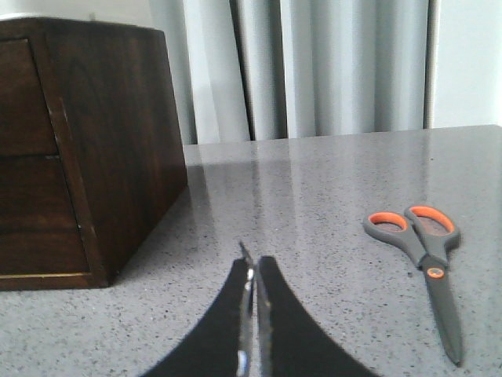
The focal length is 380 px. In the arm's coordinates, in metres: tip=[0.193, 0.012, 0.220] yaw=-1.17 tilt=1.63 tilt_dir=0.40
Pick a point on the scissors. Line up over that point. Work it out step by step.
Scissors: pixel (426, 247)
Going straight down, the gripper lands: below the image
Gap right in the image ≈ 0.130 m
Gap up in the image ≈ 0.181 m
Image right, in the arm's axes = (cos(yaw), sin(yaw)) = (cos(-1.17), sin(-1.17)) = (0.390, -0.921)
Image up, in the arm's axes = (-sin(yaw), cos(yaw)) = (0.921, 0.390)
Move = gap right × image right + gap up × image up = 0.130 × (0.390, -0.921) + 0.181 × (0.921, 0.390) = (0.217, -0.049) m
Target = tip + move = (0.193, 0.012) + (0.217, -0.049) = (0.410, -0.037) m
Distance to move = √(0.217² + (-0.049)²) = 0.222 m
Lined up already (within 0.02 m)? 0.222 ≥ 0.02, so no
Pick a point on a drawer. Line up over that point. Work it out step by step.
Drawer: pixel (27, 133)
Going straight down, the gripper lands: below the image
Gap right in the image ≈ -0.159 m
Gap up in the image ≈ 0.174 m
Image right, in the arm's axes = (cos(yaw), sin(yaw)) = (cos(-1.17), sin(-1.17)) = (0.390, -0.921)
Image up, in the arm's axes = (-sin(yaw), cos(yaw)) = (0.921, 0.390)
Move = gap right × image right + gap up × image up = -0.159 × (0.390, -0.921) + 0.174 × (0.921, 0.390) = (0.098, 0.214) m
Target = tip + move = (0.193, 0.012) + (0.098, 0.214) = (0.291, 0.226) m
Distance to move = √(0.098² + 0.214²) = 0.235 m
Lined up already (within 0.02 m)? 0.235 ≥ 0.02, so no
